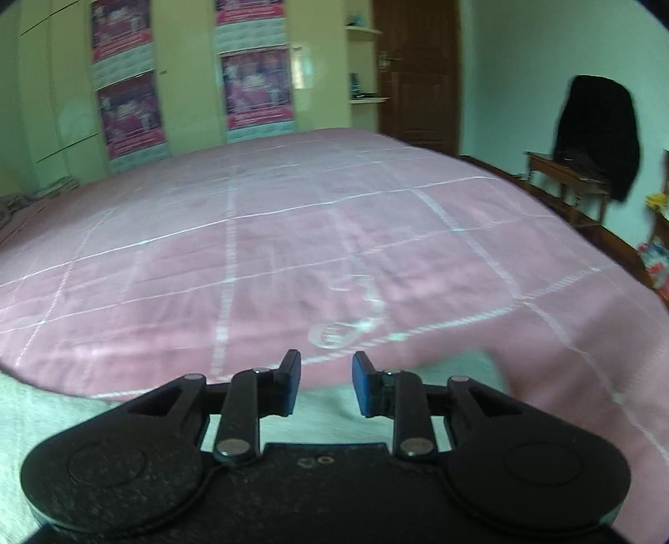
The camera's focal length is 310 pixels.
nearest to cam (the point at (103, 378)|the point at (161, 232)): the point at (103, 378)
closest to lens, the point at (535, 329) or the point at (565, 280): the point at (535, 329)
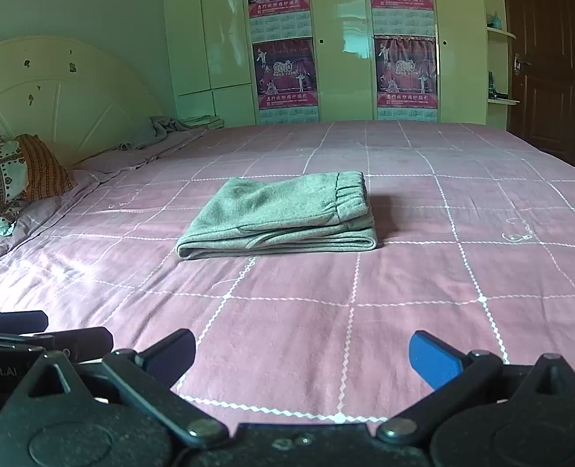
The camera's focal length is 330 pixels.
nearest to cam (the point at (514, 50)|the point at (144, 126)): the point at (144, 126)
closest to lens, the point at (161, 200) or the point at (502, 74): the point at (161, 200)
